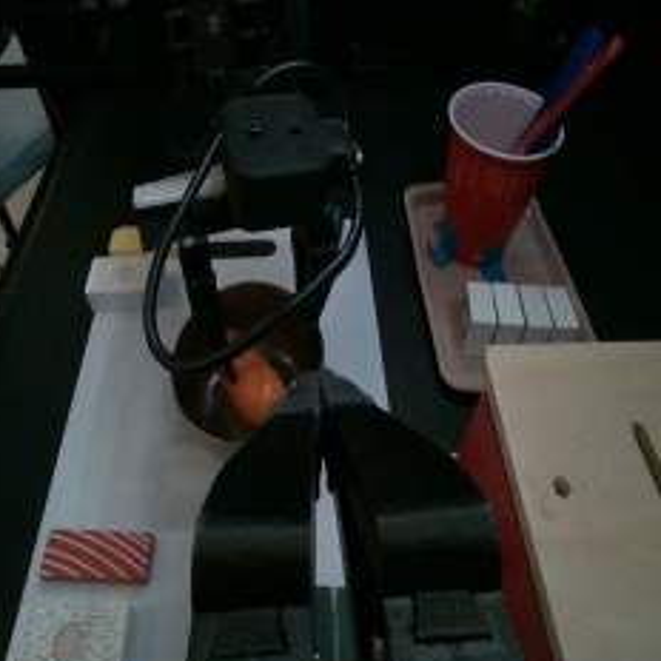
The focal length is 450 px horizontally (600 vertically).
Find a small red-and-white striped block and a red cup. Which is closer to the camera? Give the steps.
Small red-and-white striped block: pixel (72, 557), depth ≈ 30.4 cm
Red cup: pixel (491, 189), depth ≈ 39.2 cm
Depths: 30.4 < 39.2
Closer: small red-and-white striped block
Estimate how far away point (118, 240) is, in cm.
46.1
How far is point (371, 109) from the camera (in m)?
0.624
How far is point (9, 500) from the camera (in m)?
0.339
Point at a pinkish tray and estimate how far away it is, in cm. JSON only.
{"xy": [531, 257], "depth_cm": 46.7}
